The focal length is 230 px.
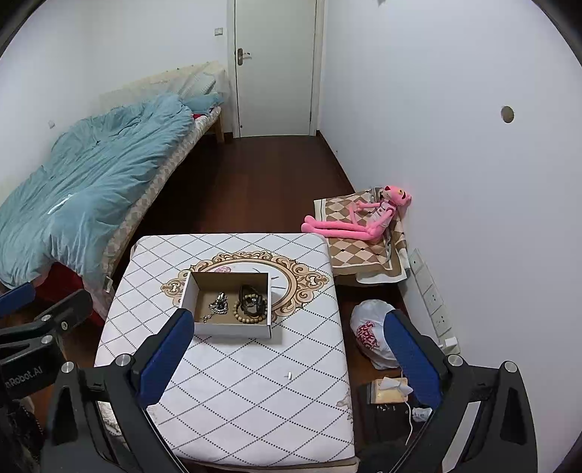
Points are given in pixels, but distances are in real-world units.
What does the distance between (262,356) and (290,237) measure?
340 mm

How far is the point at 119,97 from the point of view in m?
1.61

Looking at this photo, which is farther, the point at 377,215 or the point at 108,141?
the point at 108,141

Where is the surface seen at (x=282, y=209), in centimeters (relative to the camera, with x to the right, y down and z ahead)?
(-5.3, -17.0, 146.6)

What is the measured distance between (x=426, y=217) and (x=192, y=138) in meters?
1.42

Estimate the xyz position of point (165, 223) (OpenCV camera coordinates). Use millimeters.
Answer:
(-818, -91, 1345)

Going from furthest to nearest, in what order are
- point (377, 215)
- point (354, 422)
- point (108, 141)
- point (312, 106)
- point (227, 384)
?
1. point (312, 106)
2. point (108, 141)
3. point (377, 215)
4. point (354, 422)
5. point (227, 384)

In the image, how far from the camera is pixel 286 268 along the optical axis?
567 millimetres

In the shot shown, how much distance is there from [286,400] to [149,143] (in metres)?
1.18

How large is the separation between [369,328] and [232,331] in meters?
0.51

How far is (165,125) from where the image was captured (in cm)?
112.4

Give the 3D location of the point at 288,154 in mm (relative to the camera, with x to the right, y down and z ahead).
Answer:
(-18, -767, 2074)

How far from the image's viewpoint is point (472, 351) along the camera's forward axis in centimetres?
45.1

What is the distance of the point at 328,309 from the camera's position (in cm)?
48.7

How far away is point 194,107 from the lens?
1.60 meters

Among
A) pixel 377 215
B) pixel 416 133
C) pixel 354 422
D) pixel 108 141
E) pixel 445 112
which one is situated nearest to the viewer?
pixel 445 112

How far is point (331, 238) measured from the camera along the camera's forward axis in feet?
3.20

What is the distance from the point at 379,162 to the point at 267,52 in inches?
68.13

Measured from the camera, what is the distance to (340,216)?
3.490 feet

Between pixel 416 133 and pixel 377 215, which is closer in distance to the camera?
pixel 416 133

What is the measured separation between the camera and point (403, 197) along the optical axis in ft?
2.78

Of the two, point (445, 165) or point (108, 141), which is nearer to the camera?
point (445, 165)

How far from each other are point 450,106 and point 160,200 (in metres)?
1.80
